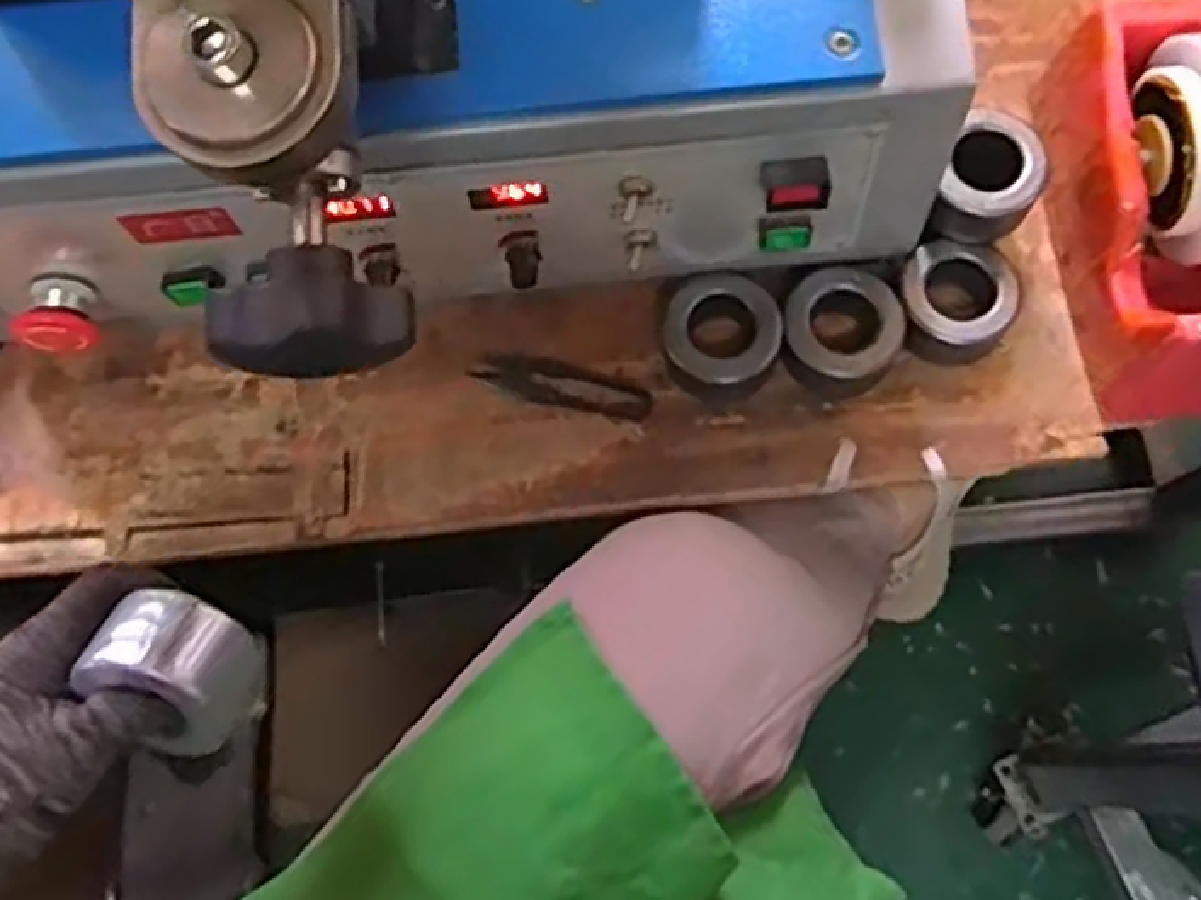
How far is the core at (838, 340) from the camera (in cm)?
56.5
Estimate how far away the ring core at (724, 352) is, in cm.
56.7
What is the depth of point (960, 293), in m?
0.550
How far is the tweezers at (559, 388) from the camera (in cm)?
57.9
